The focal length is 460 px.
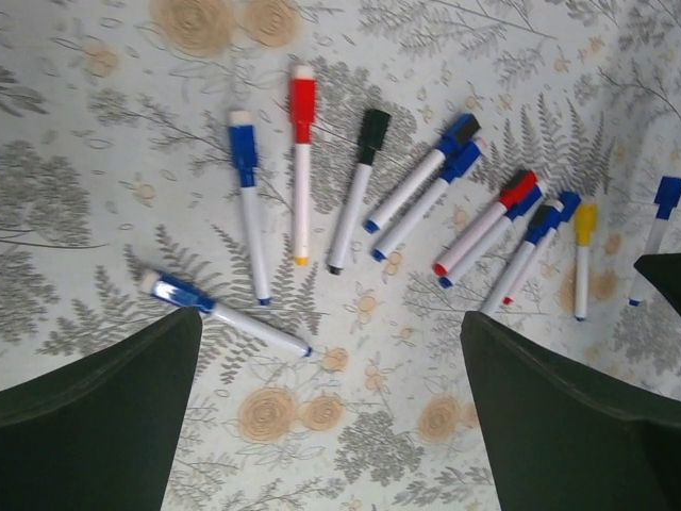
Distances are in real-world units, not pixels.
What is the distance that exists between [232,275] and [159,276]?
0.139 ft

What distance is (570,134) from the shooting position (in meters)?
0.37

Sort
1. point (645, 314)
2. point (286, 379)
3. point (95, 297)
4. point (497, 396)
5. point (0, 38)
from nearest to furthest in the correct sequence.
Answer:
point (497, 396) → point (0, 38) → point (95, 297) → point (286, 379) → point (645, 314)

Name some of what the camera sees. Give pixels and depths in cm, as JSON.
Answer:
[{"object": "single blue-capped pen", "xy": [222, 312], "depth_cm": 26.3}]

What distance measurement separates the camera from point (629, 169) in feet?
1.33

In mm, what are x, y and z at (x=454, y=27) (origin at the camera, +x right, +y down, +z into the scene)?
(75, -150, 300)

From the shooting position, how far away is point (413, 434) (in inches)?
14.10

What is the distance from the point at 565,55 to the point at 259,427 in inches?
13.78

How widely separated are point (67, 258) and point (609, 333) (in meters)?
0.46

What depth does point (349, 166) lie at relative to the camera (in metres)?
0.29

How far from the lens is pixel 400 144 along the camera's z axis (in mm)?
301

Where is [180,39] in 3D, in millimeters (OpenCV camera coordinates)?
(-82, -110, 233)

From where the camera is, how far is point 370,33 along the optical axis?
0.28 metres

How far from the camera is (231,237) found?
26.5 centimetres

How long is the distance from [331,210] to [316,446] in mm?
166

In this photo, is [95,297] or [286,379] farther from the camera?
[286,379]

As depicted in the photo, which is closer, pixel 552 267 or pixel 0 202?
pixel 0 202

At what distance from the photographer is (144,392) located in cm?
10.4
